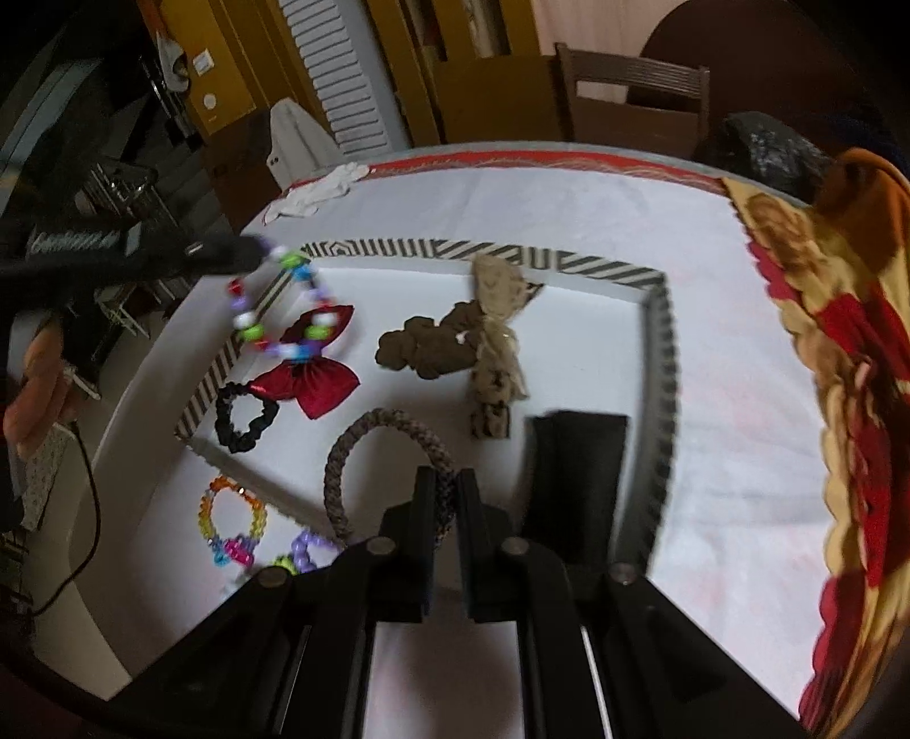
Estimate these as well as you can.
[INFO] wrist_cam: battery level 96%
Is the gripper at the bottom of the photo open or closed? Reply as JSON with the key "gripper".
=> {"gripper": "closed"}
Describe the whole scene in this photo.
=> A shallow white tray with a striped rim sits on a table with a white cover, holding hair accessories and a black rectangular item. Colourful beaded bands lie beside it, and a red and gold cloth hangs along the right side. A wooden chair and yellow-brown furniture are visible in the background.
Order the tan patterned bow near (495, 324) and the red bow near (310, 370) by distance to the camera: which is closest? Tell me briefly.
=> The nearer one is the tan patterned bow.
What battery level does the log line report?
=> The log line reports a battery level of 96%.
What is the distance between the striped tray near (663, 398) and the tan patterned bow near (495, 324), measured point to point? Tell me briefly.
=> Somewhere around 110mm.
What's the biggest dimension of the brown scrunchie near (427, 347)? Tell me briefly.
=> 74mm end to end.
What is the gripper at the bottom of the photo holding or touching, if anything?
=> It has a braided, greyish ring between its jaw tips.
